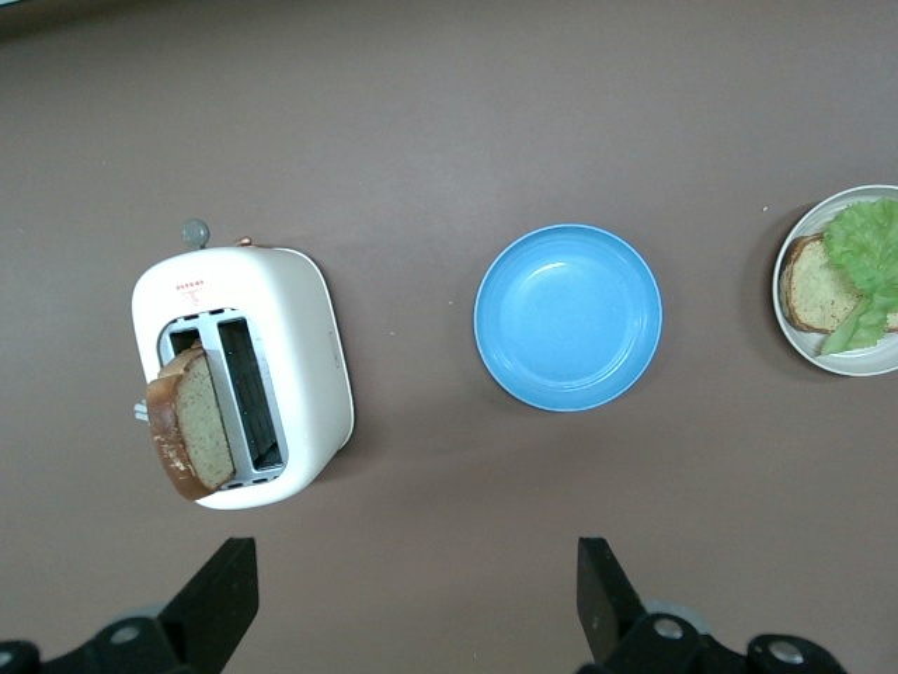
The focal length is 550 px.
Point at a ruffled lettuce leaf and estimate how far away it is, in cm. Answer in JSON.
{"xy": [862, 235], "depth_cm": 56.0}
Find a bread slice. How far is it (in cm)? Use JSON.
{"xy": [183, 403], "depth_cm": 39.8}
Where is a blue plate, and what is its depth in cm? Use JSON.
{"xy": [568, 298], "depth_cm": 59.1}
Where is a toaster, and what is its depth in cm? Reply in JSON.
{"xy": [257, 308], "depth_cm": 44.4}
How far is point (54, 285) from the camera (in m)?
0.61
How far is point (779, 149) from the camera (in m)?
0.57
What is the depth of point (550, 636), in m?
0.65
